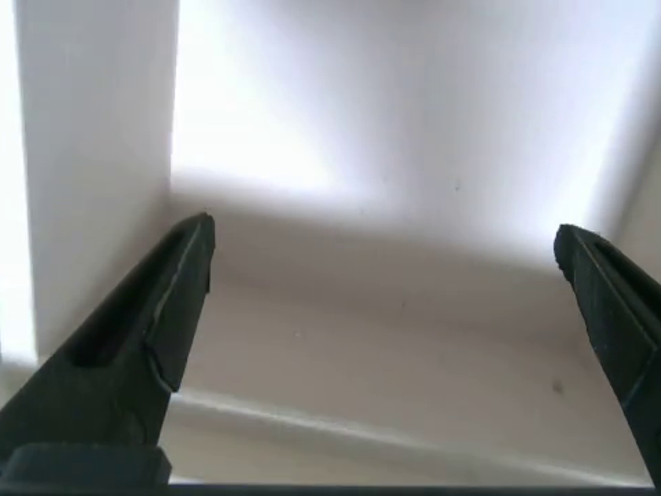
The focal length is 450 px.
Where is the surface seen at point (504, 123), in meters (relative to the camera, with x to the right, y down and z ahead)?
(0.116, -0.083, 0.295)

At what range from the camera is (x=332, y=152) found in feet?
1.055

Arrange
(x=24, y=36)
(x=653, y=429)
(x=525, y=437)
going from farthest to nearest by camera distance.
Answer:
(x=525, y=437)
(x=24, y=36)
(x=653, y=429)

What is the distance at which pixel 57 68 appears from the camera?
203mm

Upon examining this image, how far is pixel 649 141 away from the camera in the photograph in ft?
0.879

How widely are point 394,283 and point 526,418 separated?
13.4 cm

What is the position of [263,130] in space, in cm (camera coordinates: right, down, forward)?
(-4.6, -8.3, 32.2)

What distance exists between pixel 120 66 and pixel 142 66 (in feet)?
0.077

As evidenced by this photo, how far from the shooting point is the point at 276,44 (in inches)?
11.74

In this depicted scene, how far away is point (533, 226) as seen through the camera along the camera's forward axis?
319 mm

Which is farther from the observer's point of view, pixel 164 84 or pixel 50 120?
pixel 164 84

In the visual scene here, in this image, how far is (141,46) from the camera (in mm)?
264

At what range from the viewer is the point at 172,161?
1.108 ft

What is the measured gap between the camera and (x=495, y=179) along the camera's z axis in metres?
0.311

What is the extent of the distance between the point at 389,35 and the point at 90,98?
176 millimetres

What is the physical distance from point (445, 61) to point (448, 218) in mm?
107

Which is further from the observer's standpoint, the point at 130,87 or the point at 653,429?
the point at 130,87

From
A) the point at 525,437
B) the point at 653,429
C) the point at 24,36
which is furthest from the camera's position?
the point at 525,437

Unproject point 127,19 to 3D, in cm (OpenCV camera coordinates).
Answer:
(-10.7, -12.1, 24.7)

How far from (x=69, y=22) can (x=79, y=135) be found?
0.165 ft

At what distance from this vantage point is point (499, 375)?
0.998ft

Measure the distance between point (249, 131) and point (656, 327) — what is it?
0.283 metres

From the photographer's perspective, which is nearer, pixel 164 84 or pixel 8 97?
pixel 8 97
